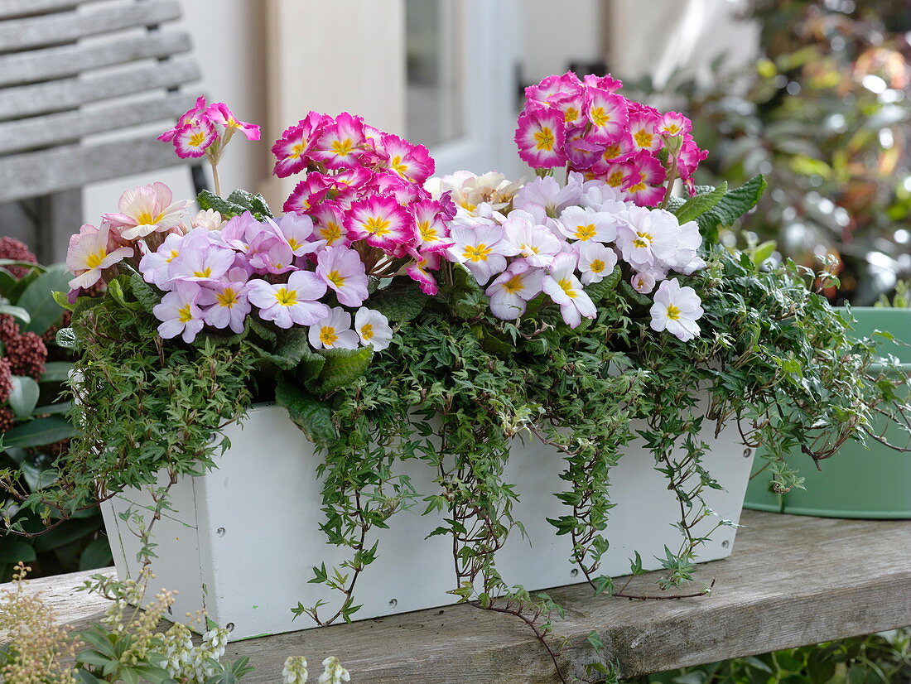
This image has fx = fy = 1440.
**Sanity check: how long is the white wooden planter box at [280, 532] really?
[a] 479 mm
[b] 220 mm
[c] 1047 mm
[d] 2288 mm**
[a] 479 mm

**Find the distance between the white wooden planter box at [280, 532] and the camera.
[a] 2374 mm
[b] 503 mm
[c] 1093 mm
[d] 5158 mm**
[c] 1093 mm

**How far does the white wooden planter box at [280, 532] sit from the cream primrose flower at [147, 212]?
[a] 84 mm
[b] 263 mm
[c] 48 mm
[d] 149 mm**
[b] 263 mm

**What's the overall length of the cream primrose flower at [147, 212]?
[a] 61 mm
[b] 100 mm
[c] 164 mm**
[a] 61 mm

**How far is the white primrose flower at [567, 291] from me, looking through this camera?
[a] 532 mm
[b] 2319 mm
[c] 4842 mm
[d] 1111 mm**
[d] 1111 mm

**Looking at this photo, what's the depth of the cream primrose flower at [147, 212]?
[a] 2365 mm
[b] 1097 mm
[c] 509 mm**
[b] 1097 mm

